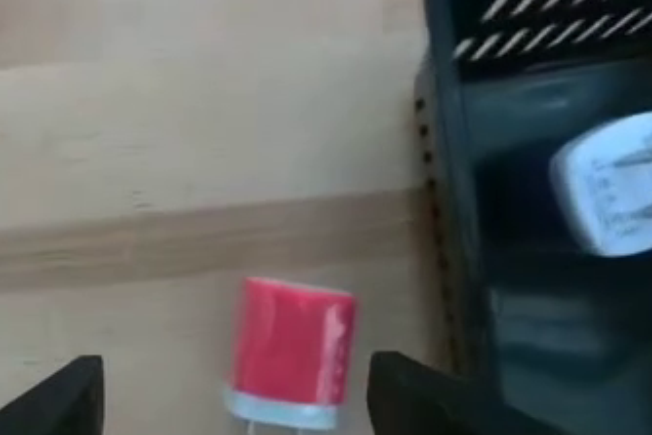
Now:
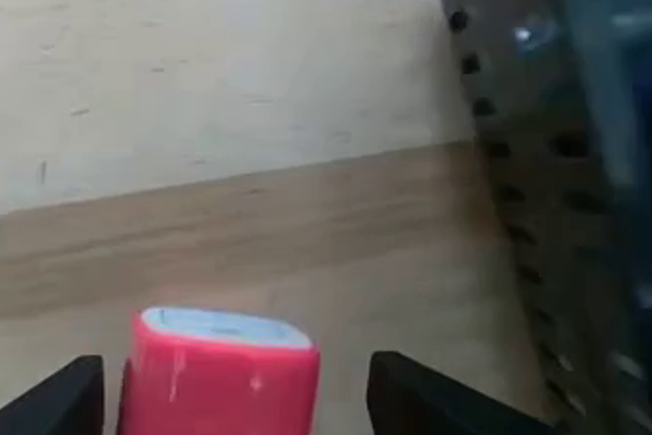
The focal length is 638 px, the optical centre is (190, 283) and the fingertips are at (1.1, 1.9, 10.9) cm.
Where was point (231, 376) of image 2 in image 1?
[309, 305]
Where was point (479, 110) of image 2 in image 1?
[426, 158]
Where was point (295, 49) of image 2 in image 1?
[331, 118]
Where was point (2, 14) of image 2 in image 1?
[171, 92]
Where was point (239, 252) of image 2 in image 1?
[300, 245]
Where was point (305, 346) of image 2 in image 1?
[348, 295]
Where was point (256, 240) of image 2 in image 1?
[310, 239]
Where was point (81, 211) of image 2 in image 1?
[211, 214]
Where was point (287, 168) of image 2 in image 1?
[327, 194]
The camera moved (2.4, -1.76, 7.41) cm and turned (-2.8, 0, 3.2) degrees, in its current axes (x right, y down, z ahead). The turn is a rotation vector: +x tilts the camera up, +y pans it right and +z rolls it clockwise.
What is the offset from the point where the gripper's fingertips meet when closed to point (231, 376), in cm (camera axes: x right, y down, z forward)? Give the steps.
Match in image 1: (309, 305)
Lens distortion: small
Without the rotation = (309, 305) rotated by (2.8, 0, -3.2) degrees = (309, 267)
Shift in y = 267 − 376 = -109 px
Pixels from centre = 267 − 283 = -16 px
Depth = (focal length × move down − pixels from centre × move ahead) / shift = (638 × (-1.76) − (-16) × 7.41) / (-109) = (-1122.88 − (-118.56)) / (-109) = -1004.32 / (-109) = 9.2 cm
Right of the camera = (x − centre x) × depth / focal length = (231 − 190) × 9.2 / 638 = 0.6 cm
Down from the camera = (y − centre y) × depth / focal length = (376 − 283) × 9.2 / 638 = 1.3 cm
Offset = (right, down, depth) − fingertips = (0.6, 1.3, 9.2) − (1.1, 1.9, 10.9) = (-0.5, -0.6, -1.7) cm
Between the fingers? maybe
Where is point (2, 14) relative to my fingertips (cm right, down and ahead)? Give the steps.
Match in image 1: (171, 92)
Lens distortion: small
Without the rotation = (171, 92) rotated by (2.8, 0, -3.2) degrees = (159, 59)
Shift in x = 159 − 2 = 157 px
Pixels from centre = 159 − 190 = -31 px
Depth = (focal length × move right − pixels from centre × move ahead) / shift = (638 × 2.4 − (-31) × 7.41) / 157 = (1531.2 − (-229.71)) / 157 = 1760.91 / 157 = 11.2 cm
Right of the camera = (x − centre x) × depth / focal length = (2 − 190) × 11.2 / 638 = -3.3 cm
Down from the camera = (y − centre y) × depth / focal length = (14 − 283) × 11.2 / 638 = -4.7 cm
Offset = (right, down, depth) − fingertips = (-3.3, -4.7, 11.2) − (1.1, 1.9, 10.9) = (-4.4, -6.6, 0.3) cm
Between the fingers? no
